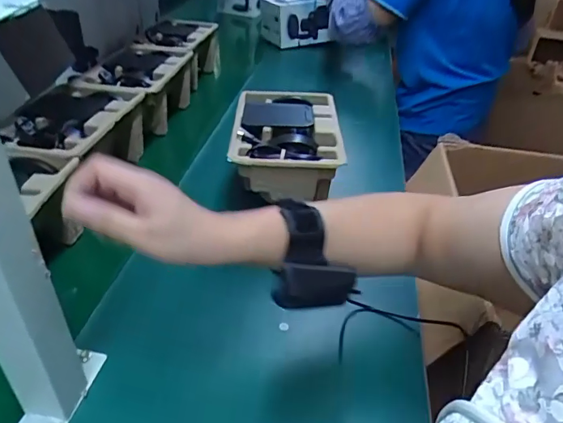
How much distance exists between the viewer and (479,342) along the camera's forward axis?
1.379 ft

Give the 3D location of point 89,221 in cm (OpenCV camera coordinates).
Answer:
(-13.7, 0.7, 32.5)

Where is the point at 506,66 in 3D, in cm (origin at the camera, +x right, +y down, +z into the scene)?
(55.3, -35.6, 111.4)

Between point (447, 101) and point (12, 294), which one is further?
point (447, 101)

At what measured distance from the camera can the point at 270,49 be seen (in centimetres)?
134.1

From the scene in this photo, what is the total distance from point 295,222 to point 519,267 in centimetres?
16.3

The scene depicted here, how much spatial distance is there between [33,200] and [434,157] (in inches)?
21.92

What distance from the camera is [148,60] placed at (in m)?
0.834

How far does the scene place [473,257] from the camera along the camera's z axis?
1.225 feet

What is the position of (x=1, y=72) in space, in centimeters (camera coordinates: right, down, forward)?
(-37.2, -18.5, 60.1)

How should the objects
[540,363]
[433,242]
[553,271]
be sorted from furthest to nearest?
1. [433,242]
2. [553,271]
3. [540,363]

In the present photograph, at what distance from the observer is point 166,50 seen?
877mm

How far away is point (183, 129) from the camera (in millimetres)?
908

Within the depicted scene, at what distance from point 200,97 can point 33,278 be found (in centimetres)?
78.2

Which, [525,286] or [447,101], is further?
[447,101]

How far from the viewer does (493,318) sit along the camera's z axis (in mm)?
406

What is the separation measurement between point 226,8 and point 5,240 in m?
1.551

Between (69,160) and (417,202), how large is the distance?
0.417 meters

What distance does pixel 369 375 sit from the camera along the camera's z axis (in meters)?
0.492

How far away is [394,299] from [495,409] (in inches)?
10.52

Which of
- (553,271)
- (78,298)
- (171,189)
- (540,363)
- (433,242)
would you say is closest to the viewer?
(540,363)

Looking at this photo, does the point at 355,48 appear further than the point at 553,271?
Yes

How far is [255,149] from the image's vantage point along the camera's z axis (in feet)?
1.818
